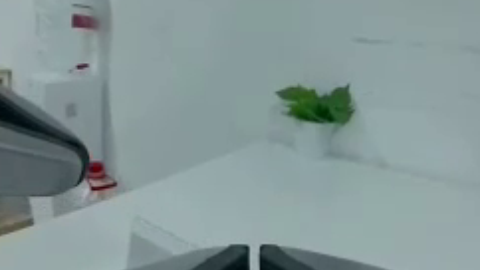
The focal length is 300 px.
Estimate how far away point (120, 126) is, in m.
1.214
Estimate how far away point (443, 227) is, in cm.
44.9
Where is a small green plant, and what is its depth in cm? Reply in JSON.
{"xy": [304, 104], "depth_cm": 70.7}
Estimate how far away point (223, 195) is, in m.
0.518
